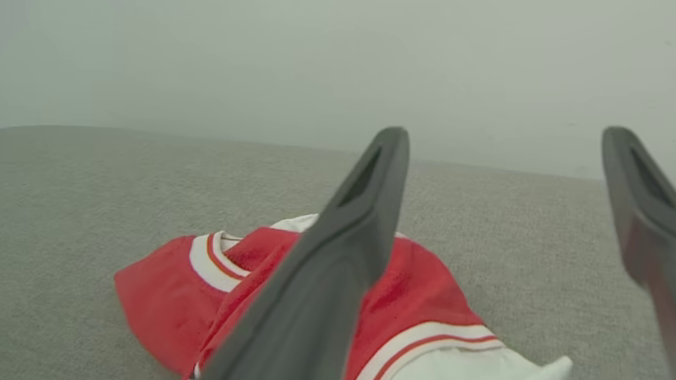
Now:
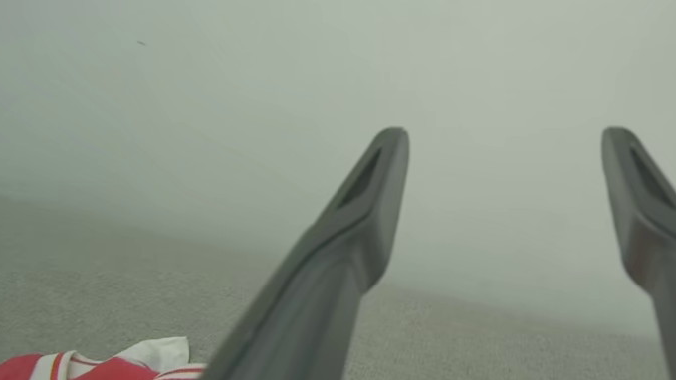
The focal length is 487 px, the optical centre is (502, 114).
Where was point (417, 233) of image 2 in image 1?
[508, 126]
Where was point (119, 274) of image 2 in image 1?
[247, 175]
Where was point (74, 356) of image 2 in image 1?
[223, 235]
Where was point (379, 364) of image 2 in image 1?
[497, 227]
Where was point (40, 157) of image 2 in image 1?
[155, 98]
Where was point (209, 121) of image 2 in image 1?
[297, 42]
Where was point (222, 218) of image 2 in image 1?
[324, 133]
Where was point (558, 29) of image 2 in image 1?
out of view
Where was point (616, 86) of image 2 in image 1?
out of view
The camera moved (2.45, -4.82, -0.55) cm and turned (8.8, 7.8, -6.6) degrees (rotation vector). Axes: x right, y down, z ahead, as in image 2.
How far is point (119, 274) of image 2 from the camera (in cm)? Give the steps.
Match in image 1: (247, 175)
Lens distortion: too large to triangulate
Depth ≈ 41.5 cm
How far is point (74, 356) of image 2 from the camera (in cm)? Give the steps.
Match in image 1: (223, 235)
Lens distortion: too large to triangulate
Depth ≈ 29.9 cm
